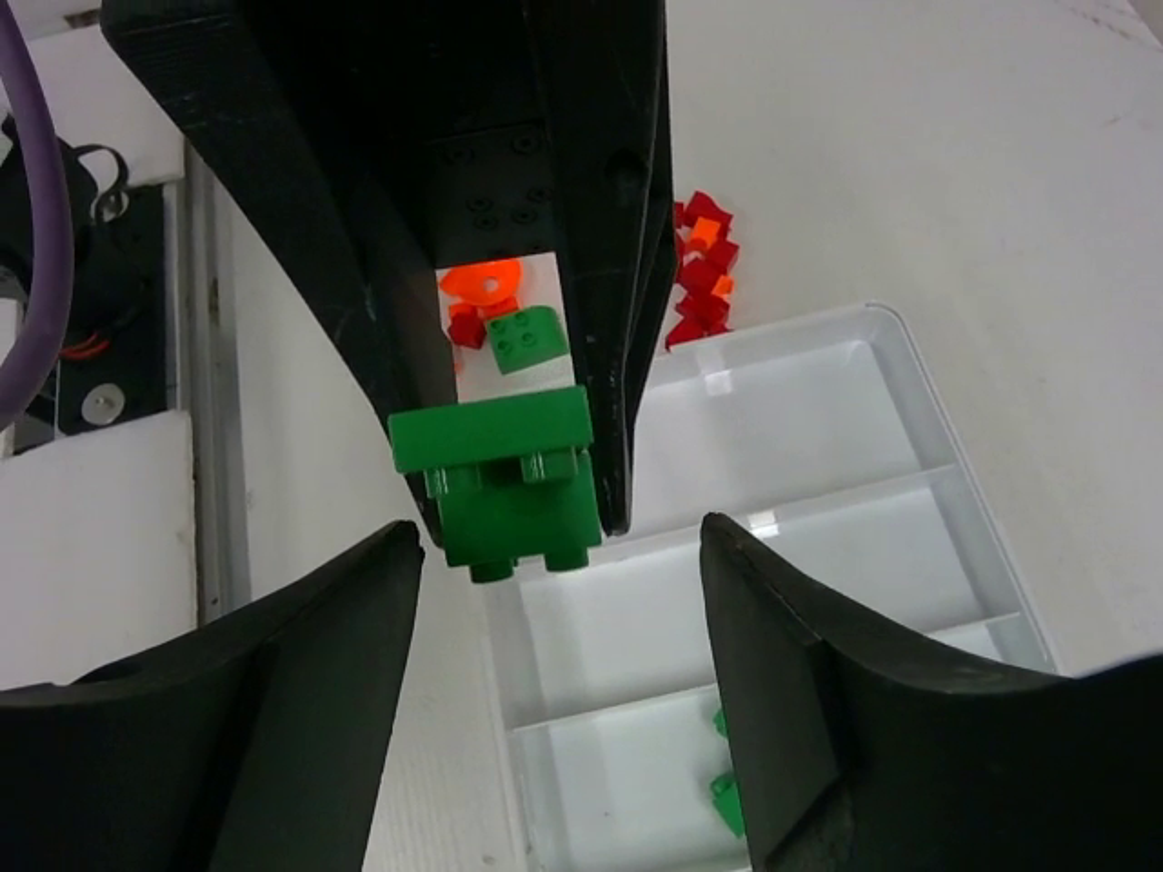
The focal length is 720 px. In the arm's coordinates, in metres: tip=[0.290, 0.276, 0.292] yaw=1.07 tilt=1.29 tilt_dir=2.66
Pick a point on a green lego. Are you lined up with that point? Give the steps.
Green lego: pixel (527, 336)
Spot straight below the gripper: (559, 533)
Gap right in the image: about -0.044 m
Gap up in the image: about 0.203 m
Image right, in the arm's axes = (cos(yaw), sin(yaw)) = (cos(1.07), sin(1.07)) = (0.480, 0.877)
Image up, in the arm's axes = (-sin(yaw), cos(yaw)) = (-0.877, 0.480)
Move = gap right * image right + gap up * image up = -0.044 * (0.480, 0.877) + 0.203 * (-0.877, 0.480) = (-0.199, 0.059) m
New position = tip + move = (0.290, 0.276) + (-0.199, 0.059) = (0.091, 0.335) m
Length of the move = sqrt((-0.199)^2 + 0.059^2) = 0.208 m
Lined up (within 0.02 m)? 0.208 >= 0.02, so no
